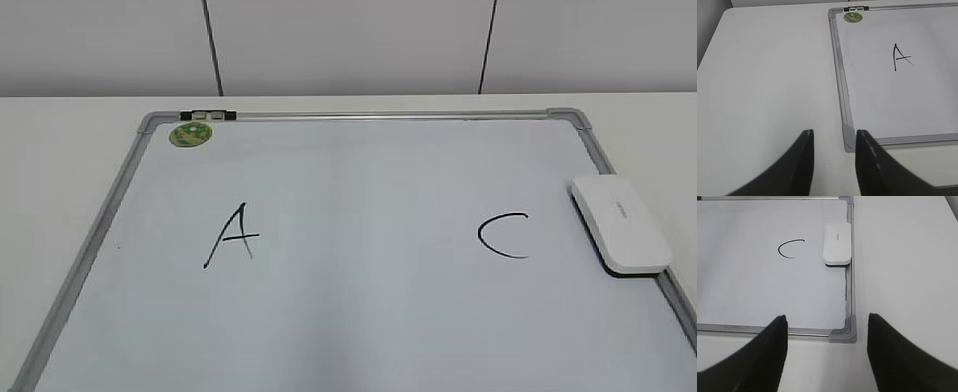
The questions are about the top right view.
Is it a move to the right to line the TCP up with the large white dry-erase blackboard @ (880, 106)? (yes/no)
Yes
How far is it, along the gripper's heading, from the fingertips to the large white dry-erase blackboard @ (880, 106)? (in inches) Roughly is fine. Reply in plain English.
Measured along the approach axis, the fingertips are short of the large white dry-erase blackboard @ (880, 106) by 10 in.
